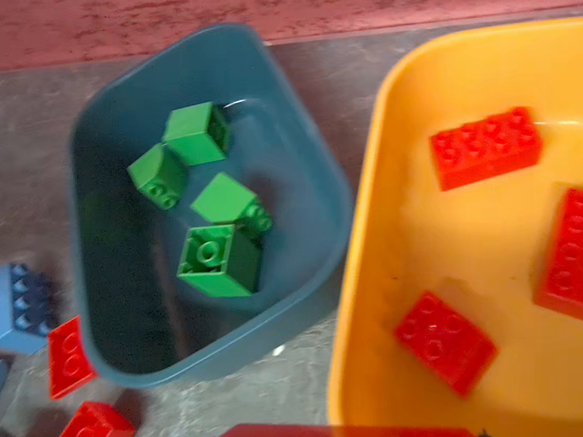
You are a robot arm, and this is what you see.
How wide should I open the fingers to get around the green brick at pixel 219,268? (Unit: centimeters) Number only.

4.8

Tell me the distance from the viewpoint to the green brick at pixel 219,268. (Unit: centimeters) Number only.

22.8

